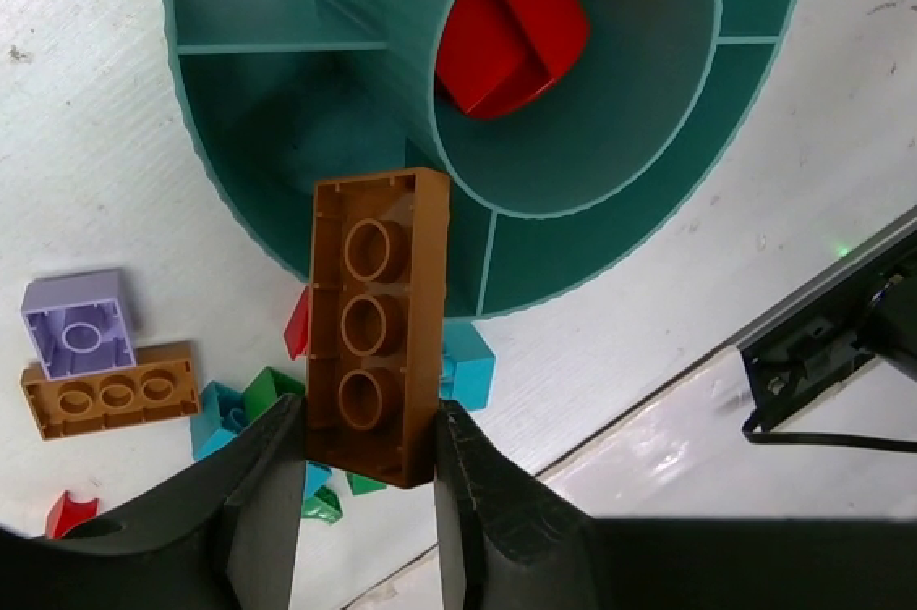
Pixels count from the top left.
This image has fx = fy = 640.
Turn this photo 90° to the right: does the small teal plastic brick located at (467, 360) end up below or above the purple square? Below
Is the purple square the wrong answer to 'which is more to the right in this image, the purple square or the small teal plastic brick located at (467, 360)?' Yes
